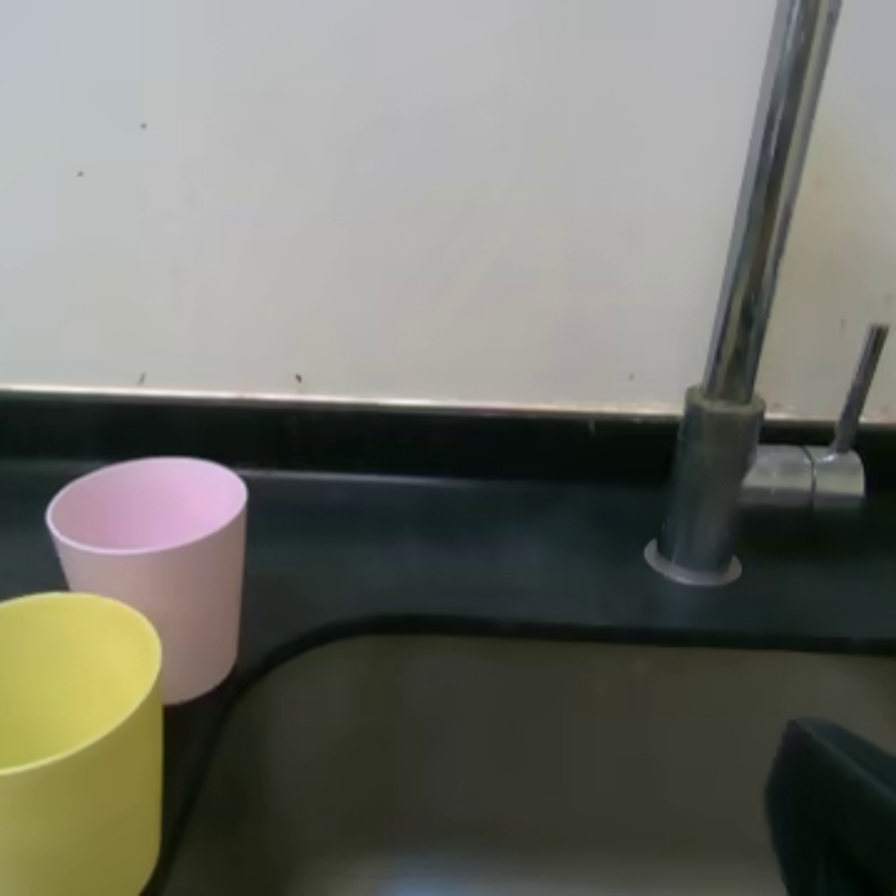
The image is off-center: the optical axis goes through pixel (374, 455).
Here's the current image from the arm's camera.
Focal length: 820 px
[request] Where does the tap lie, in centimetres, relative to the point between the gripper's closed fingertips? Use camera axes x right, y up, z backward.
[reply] (17.8, 10.9, -28.5)
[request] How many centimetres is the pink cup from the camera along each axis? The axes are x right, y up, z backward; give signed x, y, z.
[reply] (-8.0, -3.8, -29.5)
